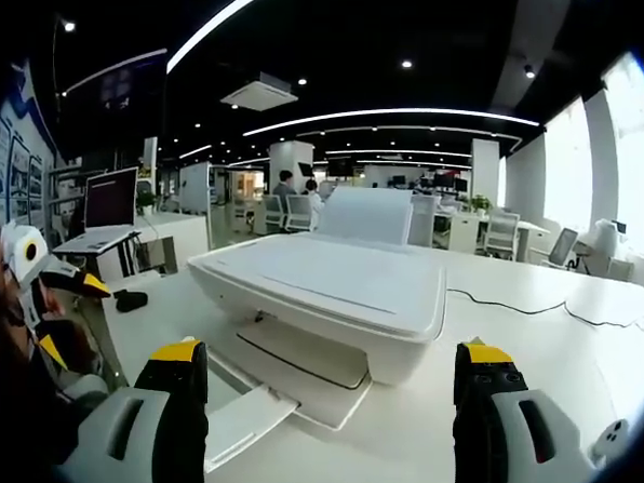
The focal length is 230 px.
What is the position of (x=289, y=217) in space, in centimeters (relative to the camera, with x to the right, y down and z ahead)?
(-51.7, -37.2, 353.7)

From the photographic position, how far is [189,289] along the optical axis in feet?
1.83

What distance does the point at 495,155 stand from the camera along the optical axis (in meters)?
3.98

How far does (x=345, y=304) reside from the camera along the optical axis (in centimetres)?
23.6

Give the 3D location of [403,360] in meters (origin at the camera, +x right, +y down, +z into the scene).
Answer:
(0.081, 0.120, 0.196)

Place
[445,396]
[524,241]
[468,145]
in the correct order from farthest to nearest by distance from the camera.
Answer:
1. [468,145]
2. [524,241]
3. [445,396]

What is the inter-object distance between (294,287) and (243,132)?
5581 millimetres

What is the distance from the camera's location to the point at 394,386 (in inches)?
10.72

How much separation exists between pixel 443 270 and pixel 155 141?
387.7 centimetres

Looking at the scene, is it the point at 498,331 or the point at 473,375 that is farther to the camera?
the point at 498,331

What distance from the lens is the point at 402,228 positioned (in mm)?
478

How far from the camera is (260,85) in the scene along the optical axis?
2.60 metres

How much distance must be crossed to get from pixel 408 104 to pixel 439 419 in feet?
14.22

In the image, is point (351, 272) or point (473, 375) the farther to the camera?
point (351, 272)

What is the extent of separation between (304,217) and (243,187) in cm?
247.0

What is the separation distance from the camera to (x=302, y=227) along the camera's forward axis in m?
3.42

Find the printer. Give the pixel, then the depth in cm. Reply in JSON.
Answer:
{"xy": [330, 289], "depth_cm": 27.2}

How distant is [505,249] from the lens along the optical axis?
7.681 feet
